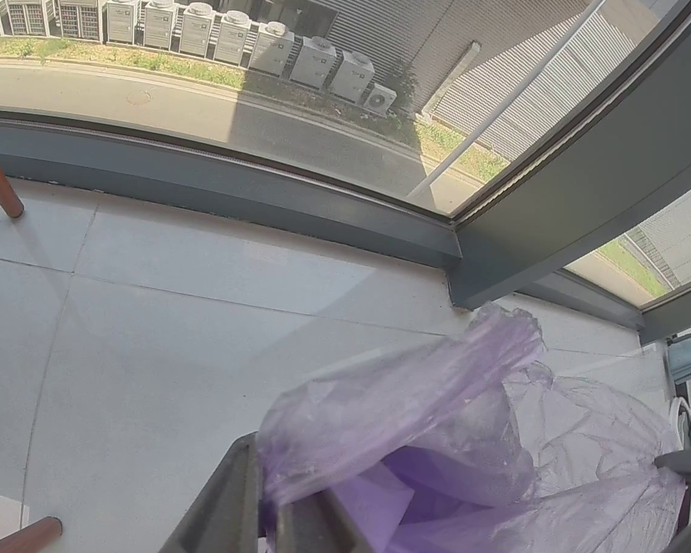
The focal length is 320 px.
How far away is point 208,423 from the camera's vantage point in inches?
13.11

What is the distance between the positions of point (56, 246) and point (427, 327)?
0.604 m

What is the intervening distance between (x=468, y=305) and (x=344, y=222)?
30.2cm

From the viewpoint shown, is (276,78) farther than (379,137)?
No

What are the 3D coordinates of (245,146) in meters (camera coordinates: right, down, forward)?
(-0.147, -0.202, 0.450)

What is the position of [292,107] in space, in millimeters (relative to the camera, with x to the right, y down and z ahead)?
(-65, -237, 408)

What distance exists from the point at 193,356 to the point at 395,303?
13.47 inches

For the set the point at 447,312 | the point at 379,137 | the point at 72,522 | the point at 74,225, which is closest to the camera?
the point at 72,522

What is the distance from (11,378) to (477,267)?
0.727m

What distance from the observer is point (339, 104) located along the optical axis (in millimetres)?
413

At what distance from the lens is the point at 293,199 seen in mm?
472

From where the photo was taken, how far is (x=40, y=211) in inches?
12.03

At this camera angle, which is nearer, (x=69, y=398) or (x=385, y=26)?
(x=69, y=398)

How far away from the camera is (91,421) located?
261 millimetres

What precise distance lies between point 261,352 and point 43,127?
0.473 metres

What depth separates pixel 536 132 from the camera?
0.467 m

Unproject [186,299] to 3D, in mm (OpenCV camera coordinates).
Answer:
(-205, 31, 377)

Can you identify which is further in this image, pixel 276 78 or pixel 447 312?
pixel 447 312

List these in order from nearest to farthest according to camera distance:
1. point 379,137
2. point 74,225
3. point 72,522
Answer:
point 72,522
point 74,225
point 379,137

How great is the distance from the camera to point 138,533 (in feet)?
0.785

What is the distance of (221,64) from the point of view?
335 millimetres

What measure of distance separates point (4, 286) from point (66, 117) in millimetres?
274

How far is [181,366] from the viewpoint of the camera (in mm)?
342
